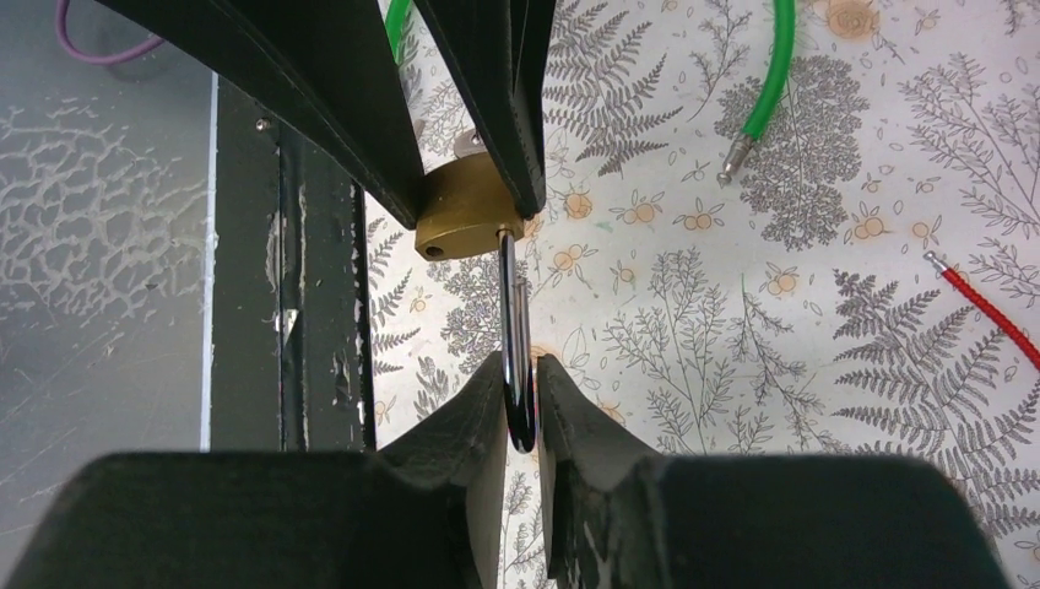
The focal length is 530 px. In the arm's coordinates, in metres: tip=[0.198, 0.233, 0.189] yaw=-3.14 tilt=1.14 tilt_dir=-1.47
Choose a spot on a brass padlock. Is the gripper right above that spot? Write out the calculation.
Brass padlock: at (471, 211)
Going straight down, the gripper lands at: (591, 405)
Gap right in the picture ≈ -0.008 m
Gap up in the picture ≈ 0.039 m
Picture right, in the arm's axes = (cos(yaw), sin(yaw)) = (cos(-3.14), sin(-3.14)) = (-1.000, -0.002)
Picture up, in the arm's axes = (-sin(yaw), cos(yaw)) = (0.002, -1.000)
Move = gap right × picture right + gap up × picture up = -0.008 × (-1.000, -0.002) + 0.039 × (0.002, -1.000) = (0.008, -0.039) m
Goal = tip + move = (0.198, 0.233) + (0.008, -0.039) = (0.206, 0.194) m
Distance to move = √(0.008² + (-0.039)²) = 0.040 m
Lined up (within 0.02 m)? 0.040 ≥ 0.02, so no
